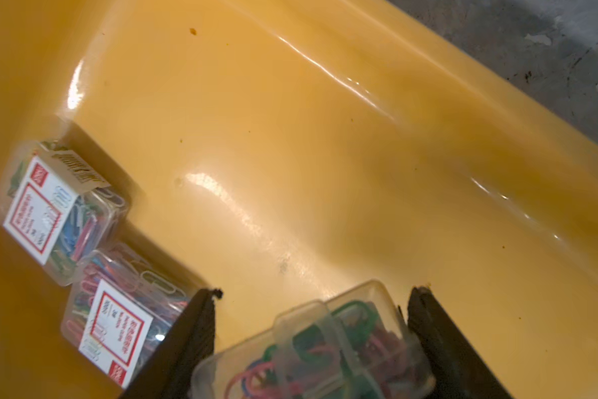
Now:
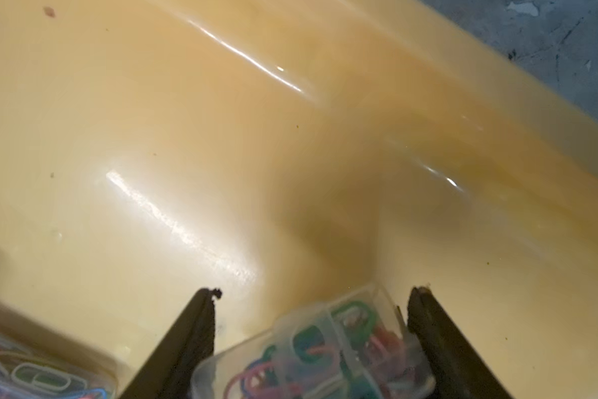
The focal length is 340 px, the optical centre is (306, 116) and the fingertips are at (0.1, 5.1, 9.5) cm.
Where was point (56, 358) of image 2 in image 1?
[166, 273]
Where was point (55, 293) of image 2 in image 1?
[171, 226]
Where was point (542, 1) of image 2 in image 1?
[555, 34]
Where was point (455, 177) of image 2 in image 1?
[479, 176]
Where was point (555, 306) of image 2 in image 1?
[567, 296]
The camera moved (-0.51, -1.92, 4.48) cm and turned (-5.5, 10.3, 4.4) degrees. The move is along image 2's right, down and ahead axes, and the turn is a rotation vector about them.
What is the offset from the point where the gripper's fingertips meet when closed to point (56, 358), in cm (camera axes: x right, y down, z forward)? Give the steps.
Same point in image 1: (166, 273)
Lens distortion: small
With the camera's turn undone = (166, 273) rotated by (5.5, -10.3, -4.4) degrees = (108, 260)
Disparity in y = 260 - 358 = -98 px
Pixels from centre = 260 - 116 = 144 px
Depth = (focal length * move down - pixels from centre * move ahead) / disparity = (340 * (-1.92) - 144 * 4.48) / (-98) = (-652.8 - 645.12) / (-98) = -1297.92 / (-98) = 13.2 cm
Right of the camera ≈ -9.8 cm
Down from the camera ≈ 8.7 cm
Offset = (right, down, depth) - fingertips = (-9.8, 8.7, 13.2) - (0.1, 5.1, 9.5) = (-9.9, 3.6, 3.7) cm
Between the fingers? no
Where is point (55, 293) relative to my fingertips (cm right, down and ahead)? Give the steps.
Same point in image 1: (171, 226)
Lens distortion: small
With the camera's turn undone = (171, 226) rotated by (5.5, -10.3, -4.4) degrees = (108, 212)
Disparity in y = 212 - 293 = -81 px
Pixels from centre = 212 - 116 = 96 px
Depth = (focal length * move down - pixels from centre * move ahead) / disparity = (340 * (-1.92) - 96 * 4.48) / (-81) = (-652.8 - 430.08) / (-81) = -1082.88 / (-81) = 13.4 cm
Right of the camera ≈ -10.0 cm
Down from the camera ≈ 6.5 cm
Offset = (right, down, depth) - fingertips = (-10.0, 6.5, 13.4) - (0.1, 5.1, 9.5) = (-10.1, 1.4, 3.9) cm
Between the fingers? no
